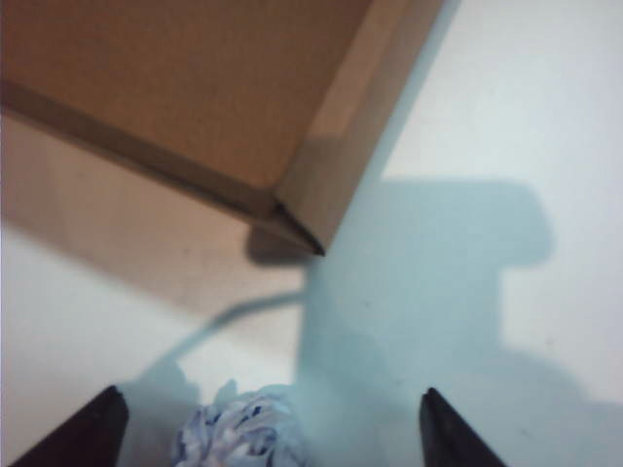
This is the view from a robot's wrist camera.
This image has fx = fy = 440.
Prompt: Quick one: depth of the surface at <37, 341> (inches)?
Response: 5 in

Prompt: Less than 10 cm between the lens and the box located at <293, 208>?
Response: yes

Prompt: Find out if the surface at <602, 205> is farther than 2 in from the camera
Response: yes

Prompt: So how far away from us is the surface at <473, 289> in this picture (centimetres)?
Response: 12 cm

